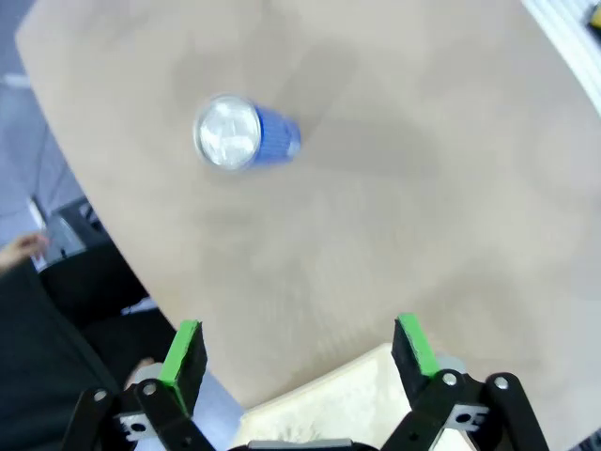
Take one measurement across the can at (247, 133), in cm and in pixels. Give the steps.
Physical span ≈ 4.9 cm
Edge pixels: (233, 169), (258, 106)
Span in pixels = √((258 - 233)² + (169 - 106)²) = 68 px
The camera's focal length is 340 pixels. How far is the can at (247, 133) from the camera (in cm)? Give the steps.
Depth = focal length · physical span / span in pixels = 340 · 4.9 / 68 = 24.5 cm
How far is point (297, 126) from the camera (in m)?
0.346
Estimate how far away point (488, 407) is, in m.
0.083
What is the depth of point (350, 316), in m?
0.380
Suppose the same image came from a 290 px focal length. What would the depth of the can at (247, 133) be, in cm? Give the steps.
Depth = focal length · physical span / span in pixels = 290 · 4.9 / 68 = 20.9 cm
